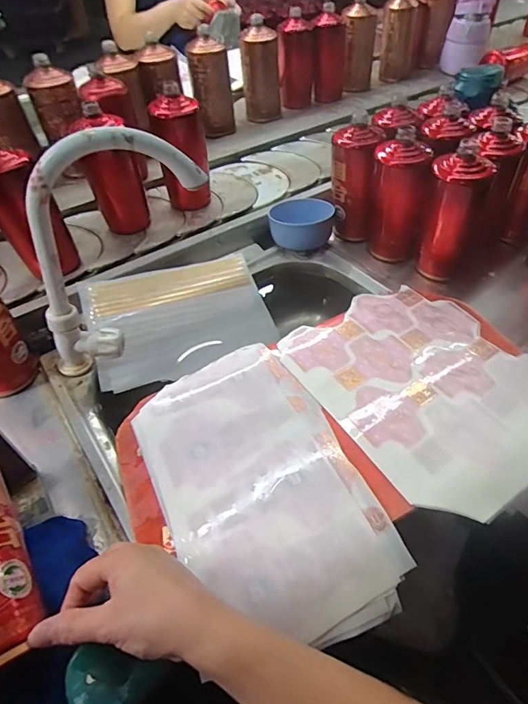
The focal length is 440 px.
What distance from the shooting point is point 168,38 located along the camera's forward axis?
1162 millimetres

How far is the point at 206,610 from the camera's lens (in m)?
0.300

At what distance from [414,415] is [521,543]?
1.414ft

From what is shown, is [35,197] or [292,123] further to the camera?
[292,123]

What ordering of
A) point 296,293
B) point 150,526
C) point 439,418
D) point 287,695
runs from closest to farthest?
point 287,695 → point 150,526 → point 439,418 → point 296,293

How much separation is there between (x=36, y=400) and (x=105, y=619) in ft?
1.080

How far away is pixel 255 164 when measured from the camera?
2.925 ft

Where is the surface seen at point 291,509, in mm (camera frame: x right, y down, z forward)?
(27, 154, 433)

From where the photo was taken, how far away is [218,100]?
0.901 metres

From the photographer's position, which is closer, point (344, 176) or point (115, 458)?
point (115, 458)

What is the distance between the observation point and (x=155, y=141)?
0.426 meters

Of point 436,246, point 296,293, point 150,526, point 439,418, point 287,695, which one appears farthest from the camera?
point 296,293

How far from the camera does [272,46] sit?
0.901 metres

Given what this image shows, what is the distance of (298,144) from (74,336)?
656mm

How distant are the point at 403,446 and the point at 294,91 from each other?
0.912 m

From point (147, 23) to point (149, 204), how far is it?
0.650m

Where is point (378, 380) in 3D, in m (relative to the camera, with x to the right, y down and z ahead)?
(0.144, 0.035, 0.539)

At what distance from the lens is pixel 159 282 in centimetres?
68.6

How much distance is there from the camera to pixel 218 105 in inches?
35.67

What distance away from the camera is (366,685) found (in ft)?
0.938

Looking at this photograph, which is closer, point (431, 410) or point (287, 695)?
point (287, 695)

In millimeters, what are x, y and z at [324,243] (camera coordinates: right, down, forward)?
(105, -187, 740)

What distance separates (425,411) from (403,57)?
1022 mm
